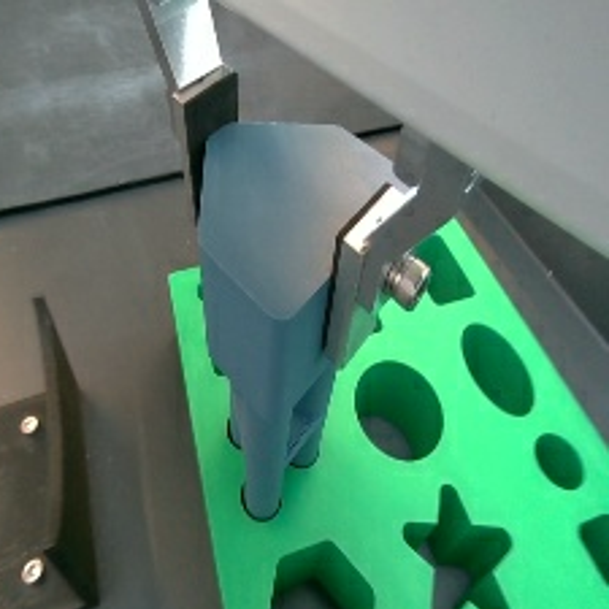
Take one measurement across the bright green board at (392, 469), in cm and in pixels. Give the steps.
Actual span: about 22.9 cm
Endpoints: (208, 502), (597, 434)
Span in the image = sqrt((597 - 208)^2 + (502 - 434)^2) = 395 px
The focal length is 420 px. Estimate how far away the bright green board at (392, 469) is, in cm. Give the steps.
Distance = focal length * actual span / span in the image = 420 * 22.9 / 395 = 24.3 cm
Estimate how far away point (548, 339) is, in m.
0.347
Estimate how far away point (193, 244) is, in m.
0.384
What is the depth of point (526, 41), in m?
0.057
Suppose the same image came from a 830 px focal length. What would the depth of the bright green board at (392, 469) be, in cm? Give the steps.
Distance = focal length * actual span / span in the image = 830 * 22.9 / 395 = 48.1 cm
